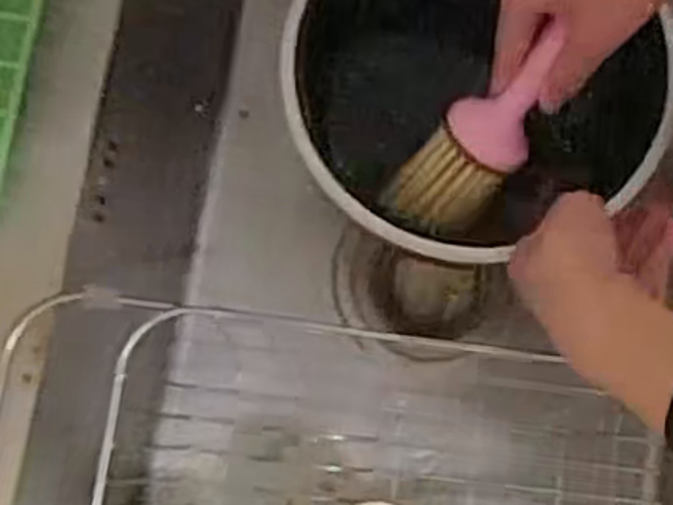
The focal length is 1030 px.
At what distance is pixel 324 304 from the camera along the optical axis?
727mm

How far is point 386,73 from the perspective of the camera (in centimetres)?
65.7

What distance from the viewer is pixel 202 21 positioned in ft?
2.227

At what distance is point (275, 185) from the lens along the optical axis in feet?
2.357

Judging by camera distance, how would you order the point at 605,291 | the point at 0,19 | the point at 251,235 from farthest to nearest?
the point at 251,235 → the point at 0,19 → the point at 605,291

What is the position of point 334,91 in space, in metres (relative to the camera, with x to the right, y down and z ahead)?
(0.000, -0.102, 0.660)

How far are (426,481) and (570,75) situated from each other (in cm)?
28.9

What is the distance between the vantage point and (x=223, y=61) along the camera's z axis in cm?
69.1

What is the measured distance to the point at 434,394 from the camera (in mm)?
670

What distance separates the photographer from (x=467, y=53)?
0.652 metres

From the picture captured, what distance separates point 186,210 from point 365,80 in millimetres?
150

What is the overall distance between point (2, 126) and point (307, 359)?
9.84 inches

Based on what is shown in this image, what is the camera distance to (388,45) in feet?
2.135

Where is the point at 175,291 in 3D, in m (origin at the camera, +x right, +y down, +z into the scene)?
(-0.105, 0.026, 0.700)

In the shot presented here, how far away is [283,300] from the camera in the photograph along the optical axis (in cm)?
72.1

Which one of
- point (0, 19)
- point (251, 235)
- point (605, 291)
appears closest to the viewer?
point (605, 291)

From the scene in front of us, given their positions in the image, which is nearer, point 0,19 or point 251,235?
point 0,19

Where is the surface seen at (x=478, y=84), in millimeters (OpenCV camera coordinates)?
(92, -108, 658)

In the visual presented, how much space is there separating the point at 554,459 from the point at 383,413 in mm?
146

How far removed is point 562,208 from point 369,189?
7.33 inches

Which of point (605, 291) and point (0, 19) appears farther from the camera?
point (0, 19)

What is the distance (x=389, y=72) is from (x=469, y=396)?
214 mm
